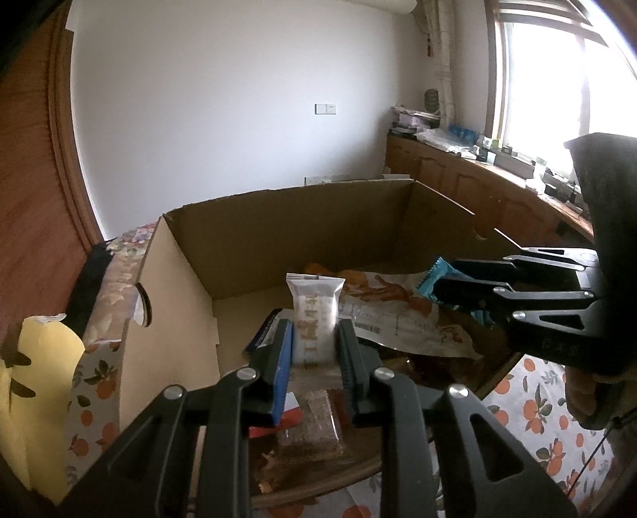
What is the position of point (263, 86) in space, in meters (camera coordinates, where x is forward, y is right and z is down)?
(1.359, -0.371, -1.253)

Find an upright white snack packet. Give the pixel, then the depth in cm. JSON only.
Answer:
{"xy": [314, 314], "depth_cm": 12.0}

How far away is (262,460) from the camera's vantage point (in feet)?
0.43

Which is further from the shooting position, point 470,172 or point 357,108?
point 357,108

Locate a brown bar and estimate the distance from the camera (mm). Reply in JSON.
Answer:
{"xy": [314, 422], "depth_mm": 147}

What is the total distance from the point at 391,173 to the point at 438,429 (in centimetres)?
220.4

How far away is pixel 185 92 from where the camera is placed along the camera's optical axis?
1179 mm

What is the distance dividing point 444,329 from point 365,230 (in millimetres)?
156

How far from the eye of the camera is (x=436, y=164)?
58.69 inches

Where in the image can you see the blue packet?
[436, 279]

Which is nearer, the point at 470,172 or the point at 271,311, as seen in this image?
the point at 271,311

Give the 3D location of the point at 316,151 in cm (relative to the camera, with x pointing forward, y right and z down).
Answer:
(179.9, 0.5, -89.9)

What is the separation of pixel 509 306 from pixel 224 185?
6.258 ft

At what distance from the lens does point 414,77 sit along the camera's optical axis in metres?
1.59

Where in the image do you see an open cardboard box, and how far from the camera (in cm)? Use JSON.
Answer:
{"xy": [278, 239], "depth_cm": 27.0}

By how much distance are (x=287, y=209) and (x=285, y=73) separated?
171.1 centimetres

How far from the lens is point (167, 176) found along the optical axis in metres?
1.48

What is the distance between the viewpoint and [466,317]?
23.5 centimetres

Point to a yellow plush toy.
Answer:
(36, 382)

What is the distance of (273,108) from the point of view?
148.8cm

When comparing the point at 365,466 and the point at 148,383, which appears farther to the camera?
the point at 365,466

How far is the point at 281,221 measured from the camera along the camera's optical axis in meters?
0.26
